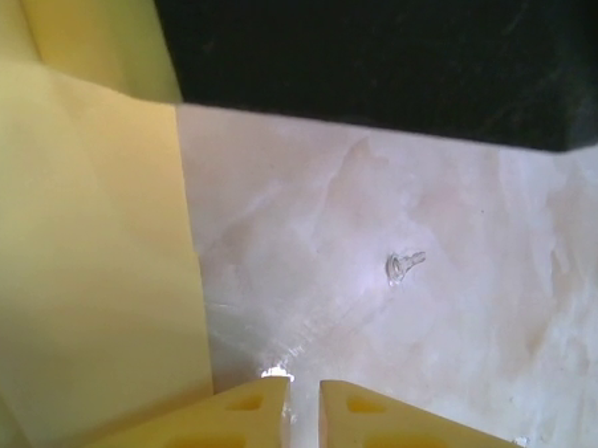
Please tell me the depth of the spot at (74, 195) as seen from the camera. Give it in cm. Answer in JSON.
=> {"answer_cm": 8}
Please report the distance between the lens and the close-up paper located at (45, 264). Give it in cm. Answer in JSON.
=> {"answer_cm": 8}
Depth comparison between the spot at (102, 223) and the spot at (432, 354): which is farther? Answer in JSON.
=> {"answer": "spot at (432, 354)"}
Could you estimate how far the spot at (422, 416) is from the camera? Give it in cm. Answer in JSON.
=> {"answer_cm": 8}
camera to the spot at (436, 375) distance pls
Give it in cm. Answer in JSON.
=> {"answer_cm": 13}
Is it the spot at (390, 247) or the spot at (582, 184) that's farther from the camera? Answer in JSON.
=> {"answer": "spot at (582, 184)"}
